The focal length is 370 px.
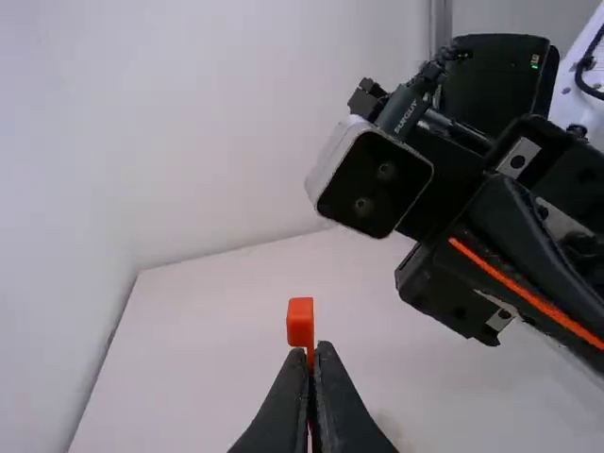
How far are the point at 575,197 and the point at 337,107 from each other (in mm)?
755

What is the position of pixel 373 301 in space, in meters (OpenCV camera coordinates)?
(0.114, 0.129, 0.668)

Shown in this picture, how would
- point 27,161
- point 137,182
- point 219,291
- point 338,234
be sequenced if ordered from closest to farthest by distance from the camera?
1. point 27,161
2. point 219,291
3. point 137,182
4. point 338,234

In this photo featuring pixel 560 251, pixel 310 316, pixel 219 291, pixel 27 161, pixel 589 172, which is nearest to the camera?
pixel 310 316

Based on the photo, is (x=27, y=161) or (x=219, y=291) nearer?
(x=27, y=161)

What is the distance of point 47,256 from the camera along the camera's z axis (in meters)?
0.565

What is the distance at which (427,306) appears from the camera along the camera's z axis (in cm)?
17.5

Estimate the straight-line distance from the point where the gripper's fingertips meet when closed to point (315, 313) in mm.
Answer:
577

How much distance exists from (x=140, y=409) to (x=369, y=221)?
0.520 m

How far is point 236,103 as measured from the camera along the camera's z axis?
0.814 meters

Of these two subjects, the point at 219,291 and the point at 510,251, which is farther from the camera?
the point at 219,291

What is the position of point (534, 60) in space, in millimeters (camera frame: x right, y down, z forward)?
(126, -95, 205)

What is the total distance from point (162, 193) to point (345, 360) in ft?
1.894

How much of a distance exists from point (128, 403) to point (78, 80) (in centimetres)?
62.4

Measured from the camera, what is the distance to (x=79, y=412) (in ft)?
1.784

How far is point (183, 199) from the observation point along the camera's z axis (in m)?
0.874

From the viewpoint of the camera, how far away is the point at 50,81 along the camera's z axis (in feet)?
2.333

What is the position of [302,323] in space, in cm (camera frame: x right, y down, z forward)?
(-0.2, 1.9, 7.4)

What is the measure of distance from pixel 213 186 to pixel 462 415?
684 millimetres

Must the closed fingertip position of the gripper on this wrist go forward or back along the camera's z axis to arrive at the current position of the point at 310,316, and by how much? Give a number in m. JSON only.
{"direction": "back", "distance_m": 0.021}

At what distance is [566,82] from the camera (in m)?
0.281

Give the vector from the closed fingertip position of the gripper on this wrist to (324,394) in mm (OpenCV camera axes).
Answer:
(2, -4, -27)

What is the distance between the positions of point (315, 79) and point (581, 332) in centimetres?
81.9

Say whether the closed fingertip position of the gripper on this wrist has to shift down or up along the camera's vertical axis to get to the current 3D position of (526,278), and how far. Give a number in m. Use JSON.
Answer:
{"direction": "up", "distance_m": 0.018}

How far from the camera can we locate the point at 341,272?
772mm

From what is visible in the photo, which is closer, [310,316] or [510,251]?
[310,316]

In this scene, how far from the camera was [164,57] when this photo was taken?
0.750 metres
